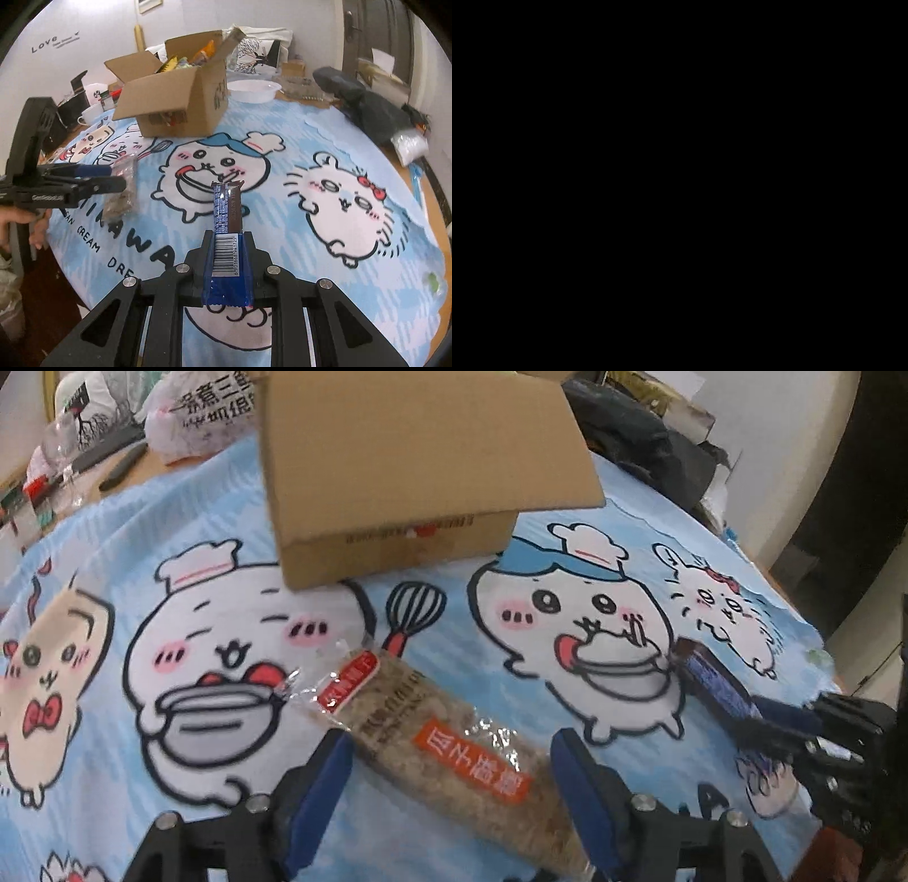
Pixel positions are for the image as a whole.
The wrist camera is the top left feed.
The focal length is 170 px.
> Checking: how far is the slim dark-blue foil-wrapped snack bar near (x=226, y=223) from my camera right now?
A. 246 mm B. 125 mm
B
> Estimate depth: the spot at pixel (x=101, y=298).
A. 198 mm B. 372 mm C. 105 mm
C
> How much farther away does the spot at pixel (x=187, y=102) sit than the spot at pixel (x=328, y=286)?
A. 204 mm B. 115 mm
B
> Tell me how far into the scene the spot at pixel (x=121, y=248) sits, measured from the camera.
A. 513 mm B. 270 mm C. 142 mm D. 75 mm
C
